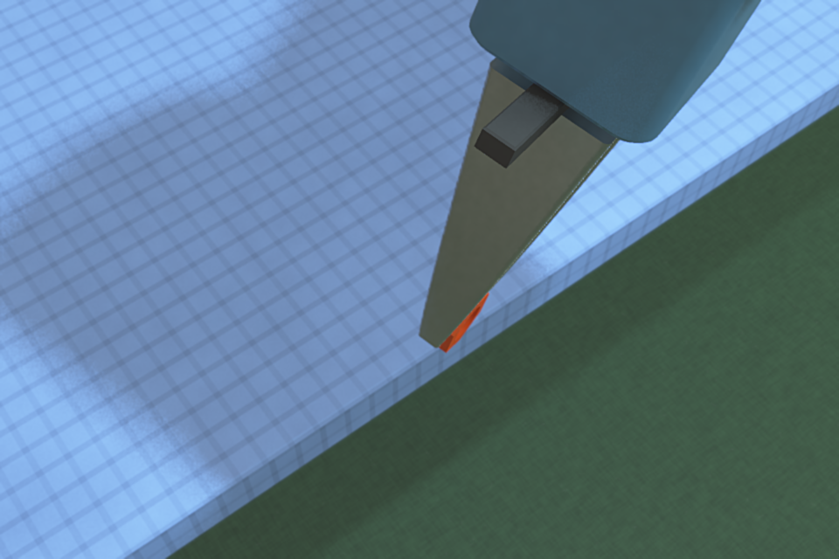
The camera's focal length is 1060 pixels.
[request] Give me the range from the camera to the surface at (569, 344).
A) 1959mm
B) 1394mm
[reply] B) 1394mm
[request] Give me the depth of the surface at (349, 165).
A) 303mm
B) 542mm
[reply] B) 542mm
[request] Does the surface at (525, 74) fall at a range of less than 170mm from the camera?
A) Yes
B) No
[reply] B) No
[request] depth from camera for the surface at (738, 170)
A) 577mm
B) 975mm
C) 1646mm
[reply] A) 577mm
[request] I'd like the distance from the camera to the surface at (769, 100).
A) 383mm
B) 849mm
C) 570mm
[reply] C) 570mm
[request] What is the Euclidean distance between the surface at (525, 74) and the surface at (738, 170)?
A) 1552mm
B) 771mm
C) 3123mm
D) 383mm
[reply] D) 383mm
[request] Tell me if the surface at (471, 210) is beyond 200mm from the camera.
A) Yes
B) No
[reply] A) Yes
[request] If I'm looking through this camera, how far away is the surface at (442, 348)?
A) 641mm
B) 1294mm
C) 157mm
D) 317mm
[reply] D) 317mm
